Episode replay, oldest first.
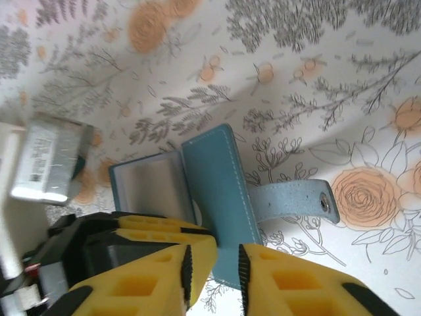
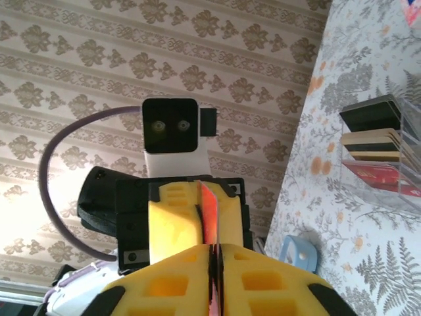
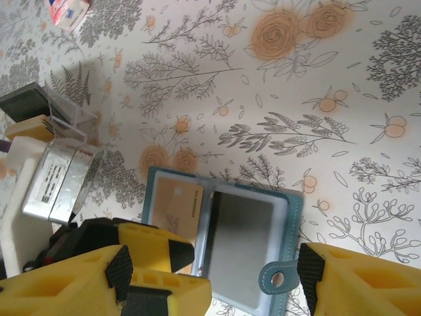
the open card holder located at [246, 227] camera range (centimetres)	21.0
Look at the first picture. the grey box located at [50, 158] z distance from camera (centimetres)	12.0
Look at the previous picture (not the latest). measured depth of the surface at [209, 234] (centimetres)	10.3
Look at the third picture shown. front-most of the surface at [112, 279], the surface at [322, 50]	surface at [112, 279]
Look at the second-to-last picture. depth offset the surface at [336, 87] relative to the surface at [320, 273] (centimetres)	7.9
